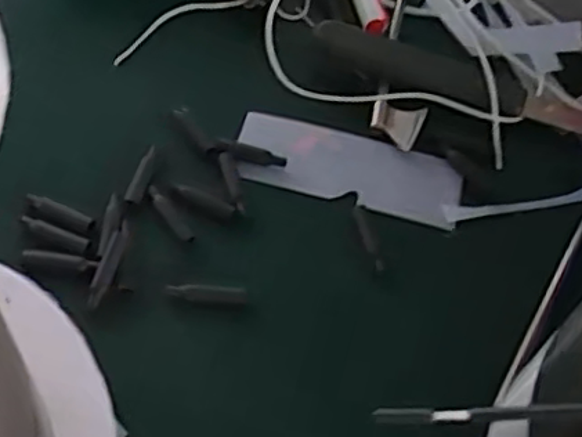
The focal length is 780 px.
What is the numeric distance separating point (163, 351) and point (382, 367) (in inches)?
3.82

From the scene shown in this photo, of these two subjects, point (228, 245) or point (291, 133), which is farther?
point (291, 133)

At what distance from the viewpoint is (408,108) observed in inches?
16.61

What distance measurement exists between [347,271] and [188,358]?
85mm

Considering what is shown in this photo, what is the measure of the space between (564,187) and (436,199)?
7.0 centimetres

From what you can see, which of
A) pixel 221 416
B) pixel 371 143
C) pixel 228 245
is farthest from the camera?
pixel 371 143

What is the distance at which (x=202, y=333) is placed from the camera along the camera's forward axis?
353 millimetres

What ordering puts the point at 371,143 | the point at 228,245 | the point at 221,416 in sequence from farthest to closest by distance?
the point at 371,143, the point at 228,245, the point at 221,416

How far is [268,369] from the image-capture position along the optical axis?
34.5 centimetres

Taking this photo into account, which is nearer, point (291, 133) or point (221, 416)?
point (221, 416)

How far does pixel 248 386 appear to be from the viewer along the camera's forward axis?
13.45 inches

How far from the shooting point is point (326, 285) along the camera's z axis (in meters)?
0.366

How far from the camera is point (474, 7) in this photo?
1.588 feet

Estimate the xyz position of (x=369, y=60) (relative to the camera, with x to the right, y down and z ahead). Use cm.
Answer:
(4.4, -8.8, 43.6)

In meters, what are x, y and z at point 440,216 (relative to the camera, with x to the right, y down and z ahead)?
(0.075, -0.001, 0.396)

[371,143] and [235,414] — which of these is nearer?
[235,414]

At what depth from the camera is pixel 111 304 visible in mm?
355

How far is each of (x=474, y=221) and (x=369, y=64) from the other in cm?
10.8

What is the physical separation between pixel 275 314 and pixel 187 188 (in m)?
0.082

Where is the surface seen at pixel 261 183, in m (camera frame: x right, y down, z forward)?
(-0.015, -0.018, 0.406)

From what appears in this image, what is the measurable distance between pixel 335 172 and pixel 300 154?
2.1 centimetres

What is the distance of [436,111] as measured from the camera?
0.420 metres

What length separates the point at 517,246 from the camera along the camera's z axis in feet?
1.270
